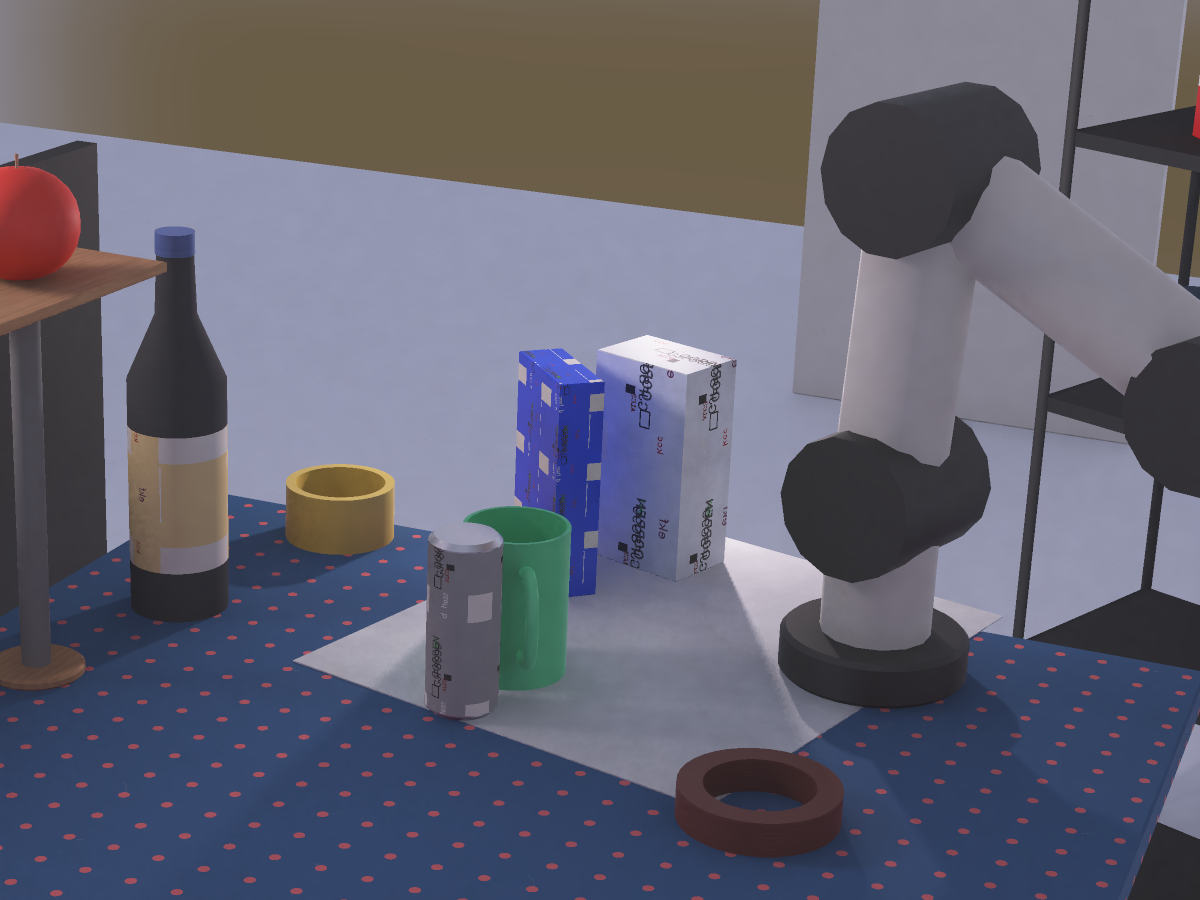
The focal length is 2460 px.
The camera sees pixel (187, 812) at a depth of 161 cm.
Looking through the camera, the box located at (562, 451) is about 194 cm away.
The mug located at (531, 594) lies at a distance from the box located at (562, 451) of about 21 cm.
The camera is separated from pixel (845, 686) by 180 cm.
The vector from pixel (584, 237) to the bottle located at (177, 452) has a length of 448 cm.
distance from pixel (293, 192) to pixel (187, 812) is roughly 514 cm
